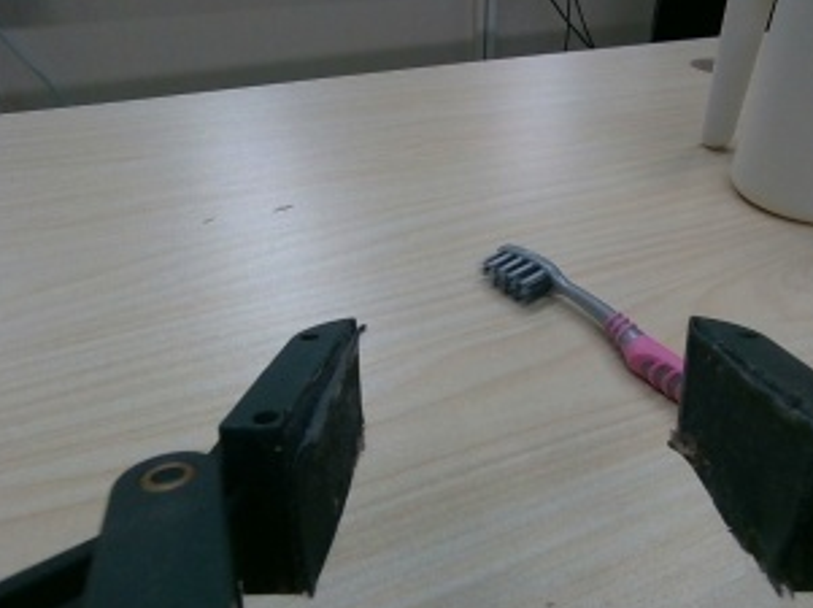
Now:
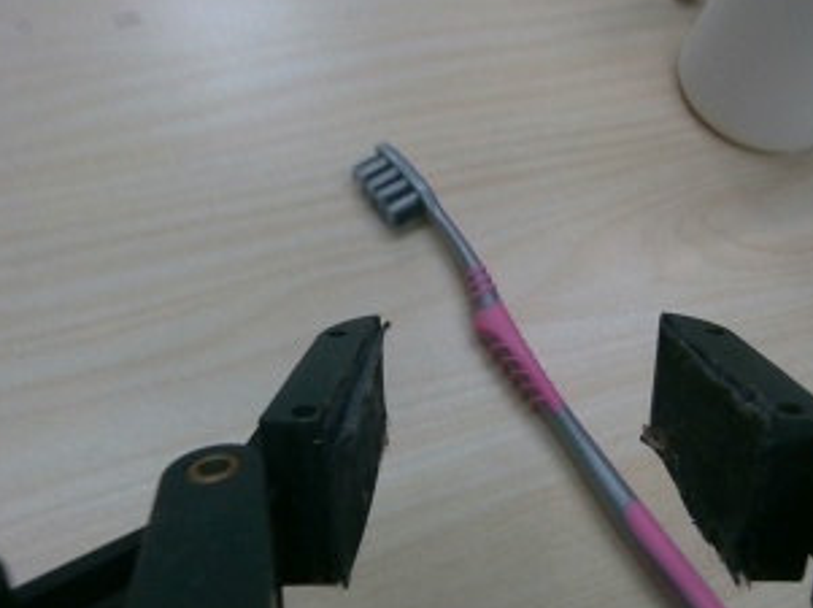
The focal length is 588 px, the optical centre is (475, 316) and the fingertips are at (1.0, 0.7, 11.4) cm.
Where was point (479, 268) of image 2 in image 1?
[615, 315]
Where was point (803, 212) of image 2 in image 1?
out of view
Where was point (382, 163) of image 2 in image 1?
[508, 255]
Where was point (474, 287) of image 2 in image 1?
[615, 330]
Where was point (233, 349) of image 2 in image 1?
[396, 405]
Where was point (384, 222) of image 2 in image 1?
[518, 303]
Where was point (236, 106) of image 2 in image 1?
[375, 245]
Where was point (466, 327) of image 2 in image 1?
[618, 367]
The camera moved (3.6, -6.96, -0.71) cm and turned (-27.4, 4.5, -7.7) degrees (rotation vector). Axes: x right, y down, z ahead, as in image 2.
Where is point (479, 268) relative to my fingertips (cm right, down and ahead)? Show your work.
In image 1: (615, 315)
Lens distortion: small
Corrected for the turn = (615, 315) rotated by (27.4, -4.5, 7.7) degrees = (599, 32)
Disparity in y = 32 − 268 = -236 px
Pixels from centre = 32 − 316 = -284 px
Depth = (focal length × move down − pixels from centre × move ahead) ÷ disparity = (588 × (-6.96) − (-284) × (-0.71)) ÷ (-236) = (-4092.48 − 201.64) ÷ (-236) = -4294.12 ÷ (-236) = 18.2 cm
Right of the camera = (x − centre x) × depth ÷ focal length = (479 − 475) × 18.2 ÷ 588 = 0.1 cm
Down from the camera = (y − centre y) × depth ÷ focal length = (268 − 316) × 18.2 ÷ 588 = -1.5 cm
Offset = (right, down, depth) − fingertips = (0.1, -1.5, 18.2) − (1.0, 0.7, 11.4) = (-0.9, -2.2, 6.8) cm
Is that point where the fingertips would close? no
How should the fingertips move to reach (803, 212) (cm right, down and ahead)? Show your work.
In image 1: out of view, so can't triangulate
Depth by eye ≈ 22.1 cm
Right of the camera = (x − centre x) × depth ÷ focal length = (803 − 475) × 22.1 ÷ 588 = 12.3 cm
Down from the camera = (y − centre y) × depth ÷ focal length = (212 − 316) × 22.1 ÷ 588 = -3.9 cm
Offset = (right, down, depth) − fingertips = (12.3, -3.9, 22.1) − (1.0, 0.7, 11.4) = (11.3, -4.6, 10.7) cm
Is that point where the fingertips would close? no
